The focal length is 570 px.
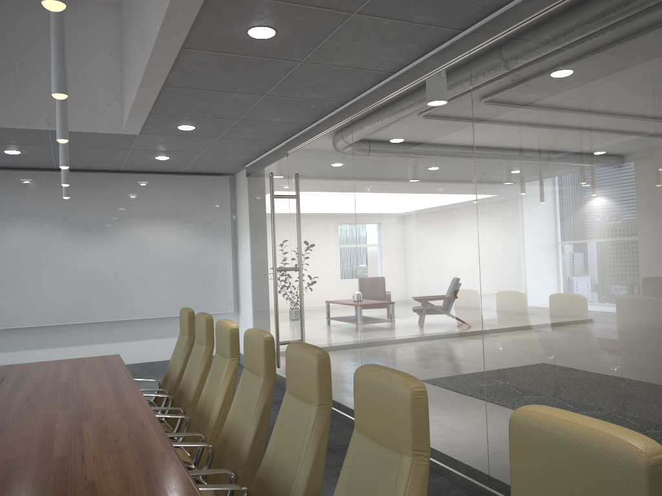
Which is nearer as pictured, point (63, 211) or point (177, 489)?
point (177, 489)

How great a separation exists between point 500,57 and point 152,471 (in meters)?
3.39

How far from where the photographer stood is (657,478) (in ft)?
3.93

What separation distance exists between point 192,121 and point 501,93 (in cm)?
387

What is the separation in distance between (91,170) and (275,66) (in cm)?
591

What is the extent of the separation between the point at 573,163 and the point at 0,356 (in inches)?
353

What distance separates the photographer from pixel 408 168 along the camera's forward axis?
514 centimetres

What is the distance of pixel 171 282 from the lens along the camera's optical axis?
9964mm

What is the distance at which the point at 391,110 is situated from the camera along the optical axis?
212 inches

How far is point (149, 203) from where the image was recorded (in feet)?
32.4

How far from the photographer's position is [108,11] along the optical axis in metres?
6.87

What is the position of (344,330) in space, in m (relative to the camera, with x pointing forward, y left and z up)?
(6.44, -0.15, -0.93)

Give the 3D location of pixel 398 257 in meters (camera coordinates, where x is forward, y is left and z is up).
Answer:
(5.33, -0.63, -0.09)

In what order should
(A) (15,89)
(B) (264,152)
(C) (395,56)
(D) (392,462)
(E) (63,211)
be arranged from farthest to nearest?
(E) (63,211) > (B) (264,152) > (A) (15,89) > (C) (395,56) > (D) (392,462)

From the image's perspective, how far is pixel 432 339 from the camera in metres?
4.87

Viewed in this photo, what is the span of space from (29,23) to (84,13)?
61cm

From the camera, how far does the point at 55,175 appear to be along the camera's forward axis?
9280 mm

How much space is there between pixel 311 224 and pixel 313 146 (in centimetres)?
97

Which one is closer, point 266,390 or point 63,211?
point 266,390

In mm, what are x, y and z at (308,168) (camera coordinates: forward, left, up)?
(7291, 292, 1015)

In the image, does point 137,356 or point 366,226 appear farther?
point 137,356

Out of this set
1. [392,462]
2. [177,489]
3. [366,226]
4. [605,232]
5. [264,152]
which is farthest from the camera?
[264,152]

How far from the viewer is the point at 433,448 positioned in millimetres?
4890
